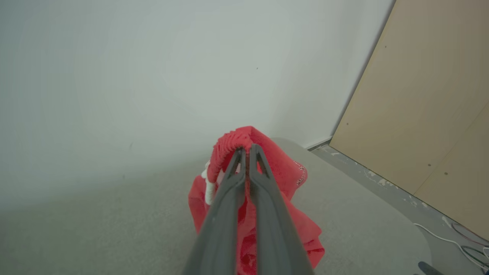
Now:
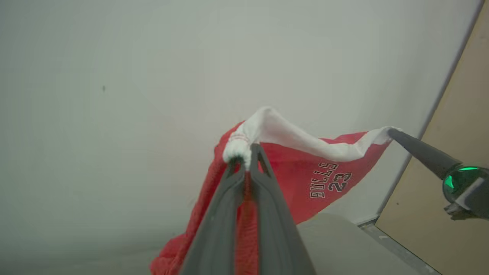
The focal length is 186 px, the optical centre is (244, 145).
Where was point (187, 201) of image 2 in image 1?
[125, 142]
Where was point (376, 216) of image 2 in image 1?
[330, 137]
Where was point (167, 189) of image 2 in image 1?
[97, 133]
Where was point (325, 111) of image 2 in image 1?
[262, 31]
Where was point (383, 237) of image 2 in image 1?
[335, 154]
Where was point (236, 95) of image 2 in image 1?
[146, 17]
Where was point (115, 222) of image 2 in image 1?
[52, 171]
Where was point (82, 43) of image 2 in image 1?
out of view
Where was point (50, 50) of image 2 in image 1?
out of view
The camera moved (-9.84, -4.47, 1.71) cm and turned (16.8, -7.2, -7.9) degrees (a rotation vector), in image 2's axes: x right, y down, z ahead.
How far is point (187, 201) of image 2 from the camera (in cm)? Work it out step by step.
Match in image 1: (125, 142)
Lens distortion: small
Without the rotation = (125, 142) rotated by (-16.8, 7.2, 7.9) degrees = (151, 182)
Shift in x = 151 − 187 = -36 px
Pixels from centre = 151 − 244 = -93 px
Depth = (focal length × move right − pixels from centre × move ahead) / shift = (186 × (-9.84) − (-93) × 1.71) / (-36) = (-1830.24 − (-159.03)) / (-36) = -1671.21 / (-36) = 46.4 cm
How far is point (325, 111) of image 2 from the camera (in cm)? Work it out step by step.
Match in image 1: (262, 31)
Lens distortion: small
Without the rotation = (262, 31) rotated by (-16.8, 7.2, 7.9) degrees = (293, 99)
Shift in x = 293 − 325 = -32 px
Pixels from centre = 293 − 244 = 49 px
Depth = (focal length × move right − pixels from centre × move ahead) / shift = (186 × (-9.84) − 49 × 1.71) / (-32) = (-1830.24 − 83.79) / (-32) = -1914.03 / (-32) = 59.8 cm
